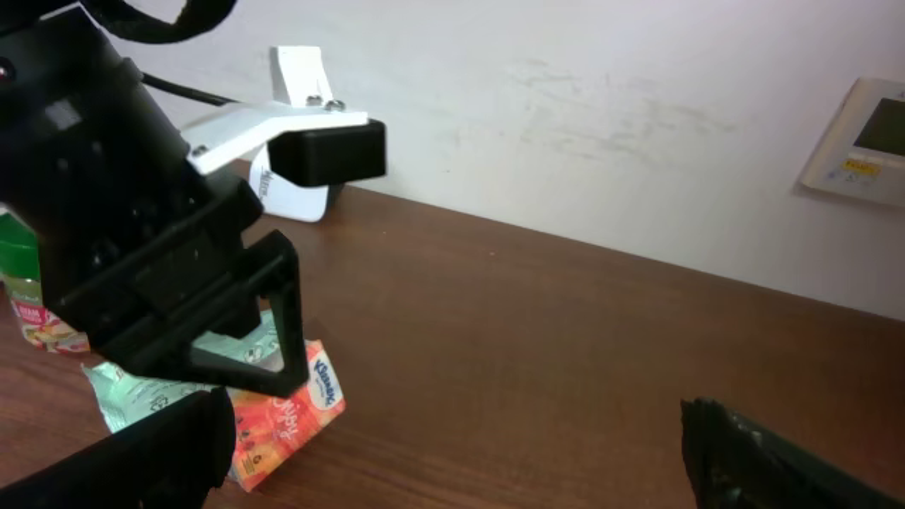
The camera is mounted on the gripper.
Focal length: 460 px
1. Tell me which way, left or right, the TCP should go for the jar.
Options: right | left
left
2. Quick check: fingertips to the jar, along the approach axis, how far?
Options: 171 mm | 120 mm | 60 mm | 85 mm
171 mm
